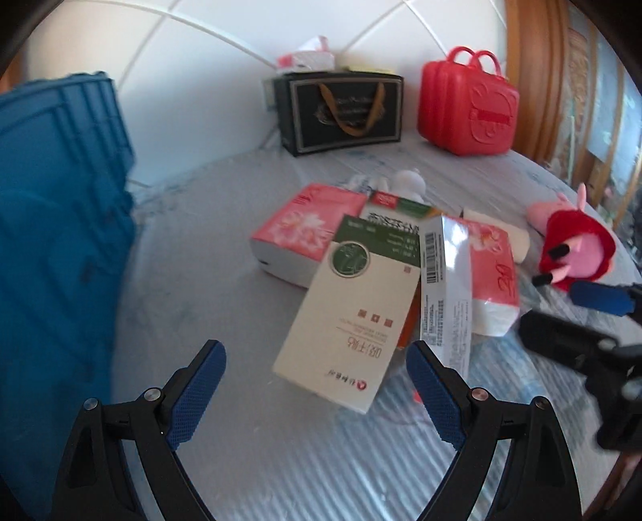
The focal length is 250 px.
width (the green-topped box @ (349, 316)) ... 2.9 in
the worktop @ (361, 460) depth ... 5.6 in
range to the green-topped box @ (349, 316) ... 6.6 in
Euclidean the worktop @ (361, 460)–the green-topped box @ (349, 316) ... 4.4 in
